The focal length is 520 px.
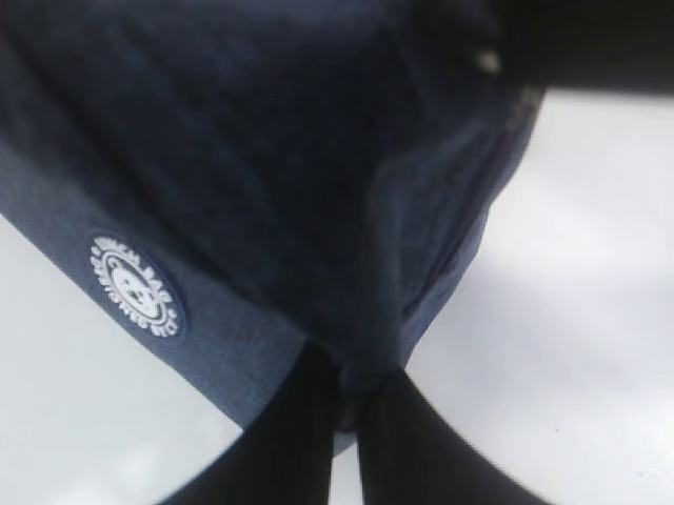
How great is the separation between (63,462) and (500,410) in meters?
0.156

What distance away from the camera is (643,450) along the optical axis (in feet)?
0.639

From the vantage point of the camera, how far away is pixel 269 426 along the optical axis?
0.080 meters

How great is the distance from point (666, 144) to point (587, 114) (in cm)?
3.9

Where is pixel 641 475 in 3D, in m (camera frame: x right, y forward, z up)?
(0.112, 0.191, -0.088)

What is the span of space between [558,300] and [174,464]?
160 millimetres

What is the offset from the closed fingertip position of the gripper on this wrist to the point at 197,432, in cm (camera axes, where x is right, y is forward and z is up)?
(-5.2, 6.4, -3.8)

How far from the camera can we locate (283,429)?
0.259 feet

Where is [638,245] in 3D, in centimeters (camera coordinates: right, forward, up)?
(13.2, 22.8, -0.4)

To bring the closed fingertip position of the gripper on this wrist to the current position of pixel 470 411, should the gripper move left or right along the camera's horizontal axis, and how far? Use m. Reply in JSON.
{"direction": "right", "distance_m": 0.047}

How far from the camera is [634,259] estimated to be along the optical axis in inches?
8.88

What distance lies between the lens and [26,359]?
0.627ft

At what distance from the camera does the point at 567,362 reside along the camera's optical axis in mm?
205

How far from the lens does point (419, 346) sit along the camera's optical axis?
20.3 centimetres

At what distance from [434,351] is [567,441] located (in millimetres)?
57

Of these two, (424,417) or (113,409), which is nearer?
(424,417)

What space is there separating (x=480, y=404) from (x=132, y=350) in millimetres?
132

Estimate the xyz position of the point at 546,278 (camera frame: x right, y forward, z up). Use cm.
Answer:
(8.8, 21.9, -1.8)

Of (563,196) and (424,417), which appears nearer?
(424,417)

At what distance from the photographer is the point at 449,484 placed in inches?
2.55

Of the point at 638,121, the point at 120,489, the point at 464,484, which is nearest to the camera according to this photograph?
the point at 464,484

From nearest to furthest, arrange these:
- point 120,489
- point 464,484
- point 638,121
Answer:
1. point 464,484
2. point 120,489
3. point 638,121

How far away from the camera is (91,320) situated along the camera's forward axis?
0.199 meters

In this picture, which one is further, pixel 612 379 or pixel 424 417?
pixel 612 379

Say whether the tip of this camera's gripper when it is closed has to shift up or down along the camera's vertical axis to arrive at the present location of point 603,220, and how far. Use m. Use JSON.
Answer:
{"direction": "up", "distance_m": 0.039}

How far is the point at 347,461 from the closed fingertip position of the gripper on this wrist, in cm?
8.4

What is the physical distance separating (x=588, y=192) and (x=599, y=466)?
115mm
